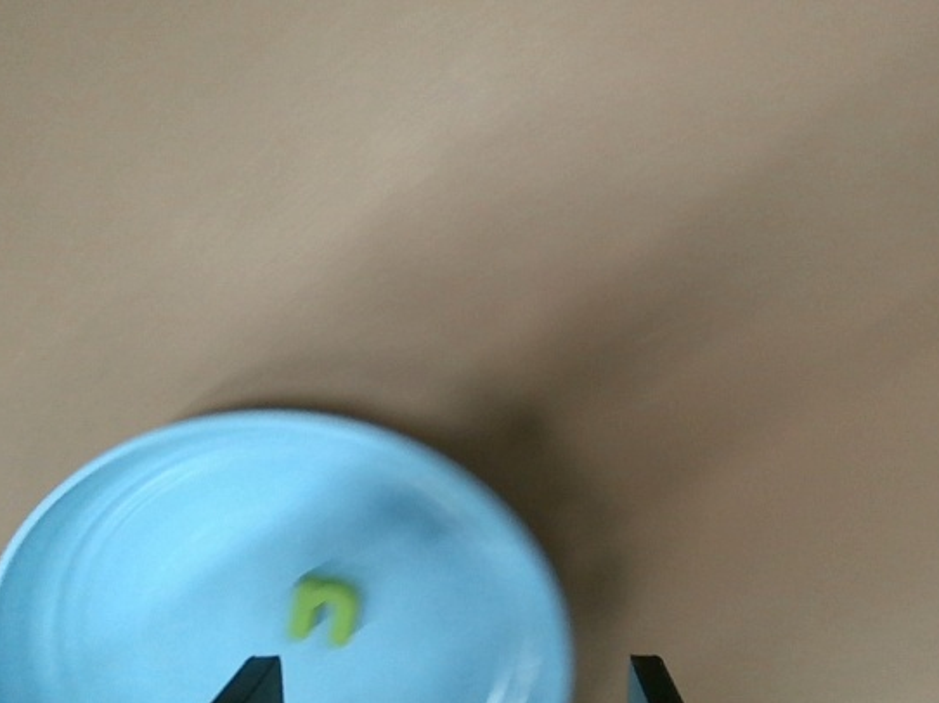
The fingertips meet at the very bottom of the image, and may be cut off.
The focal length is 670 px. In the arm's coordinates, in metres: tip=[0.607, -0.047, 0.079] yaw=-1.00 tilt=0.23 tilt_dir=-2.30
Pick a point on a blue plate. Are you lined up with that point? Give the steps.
Blue plate: at (172, 563)
Where the gripper would land: (455, 542)
Gap right in the picture ≈ -0.099 m
Gap up in the picture ≈ -0.005 m
Picture right, in the arm's axes = (cos(yaw), sin(yaw)) = (cos(-1.00), sin(-1.00)) = (0.540, -0.841)
Picture up, in the arm's axes = (-sin(yaw), cos(yaw)) = (0.841, 0.540)
Move = gap right × picture right + gap up × picture up = -0.099 × (0.540, -0.841) + (-0.005) × (0.841, 0.540) = (-0.058, 0.081) m
New position = tip + move = (0.607, -0.047) + (-0.058, 0.081) = (0.549, 0.034) m
Distance to move = √((-0.058)² + 0.081²) = 0.100 m
Lined up (within 0.02 m)? 0.100 ≥ 0.02, so no
